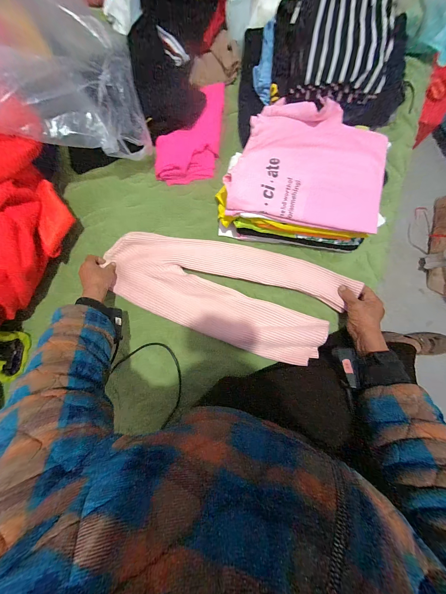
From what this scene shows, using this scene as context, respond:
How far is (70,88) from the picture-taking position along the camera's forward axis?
0.379m

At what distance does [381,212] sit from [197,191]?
0.437 meters

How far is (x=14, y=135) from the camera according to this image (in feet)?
1.228

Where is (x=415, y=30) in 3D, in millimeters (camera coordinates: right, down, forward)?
(415, -573, 449)

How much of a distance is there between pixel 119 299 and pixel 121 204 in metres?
0.249

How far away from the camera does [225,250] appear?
46.0 cm

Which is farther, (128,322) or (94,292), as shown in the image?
(128,322)

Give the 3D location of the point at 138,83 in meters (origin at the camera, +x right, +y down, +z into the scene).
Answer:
(-0.194, -0.493, 0.481)

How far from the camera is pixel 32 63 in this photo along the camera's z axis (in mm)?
339

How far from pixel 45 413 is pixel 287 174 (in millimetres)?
488

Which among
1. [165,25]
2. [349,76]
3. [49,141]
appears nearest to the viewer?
[349,76]

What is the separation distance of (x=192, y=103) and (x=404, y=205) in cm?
95.5

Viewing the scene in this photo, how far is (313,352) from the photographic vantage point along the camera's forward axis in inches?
16.16

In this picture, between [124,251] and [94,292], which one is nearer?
[94,292]

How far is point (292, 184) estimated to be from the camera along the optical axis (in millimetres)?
385

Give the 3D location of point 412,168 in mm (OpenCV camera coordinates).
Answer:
(788, -535, 869)

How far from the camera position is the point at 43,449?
0.172 metres

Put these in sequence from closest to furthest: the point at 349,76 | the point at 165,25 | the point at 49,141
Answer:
1. the point at 349,76
2. the point at 49,141
3. the point at 165,25

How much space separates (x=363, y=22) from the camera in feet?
1.085

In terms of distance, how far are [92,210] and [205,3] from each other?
0.535 metres

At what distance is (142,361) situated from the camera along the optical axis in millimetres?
487

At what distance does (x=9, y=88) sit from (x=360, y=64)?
0.560m

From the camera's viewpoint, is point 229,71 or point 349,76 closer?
point 349,76
